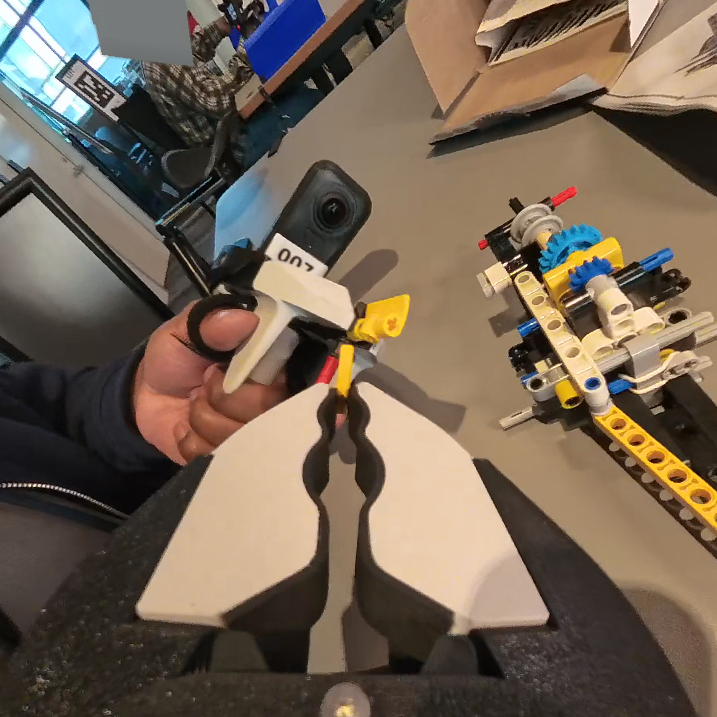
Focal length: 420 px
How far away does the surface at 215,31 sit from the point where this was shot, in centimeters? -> 270.6 centimeters
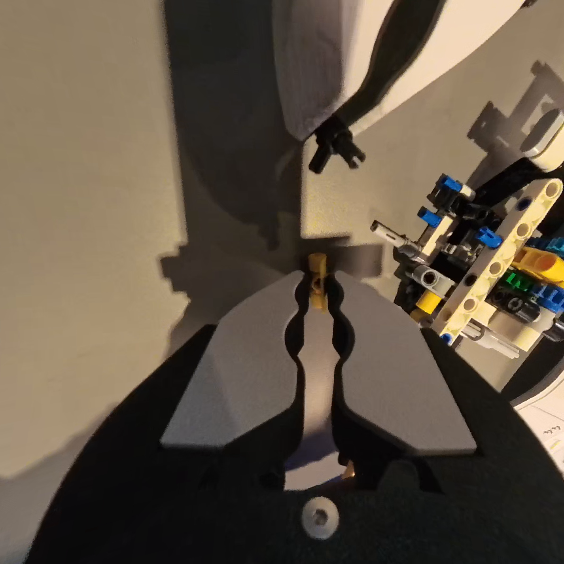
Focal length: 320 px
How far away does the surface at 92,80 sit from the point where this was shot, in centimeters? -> 12.2 centimeters
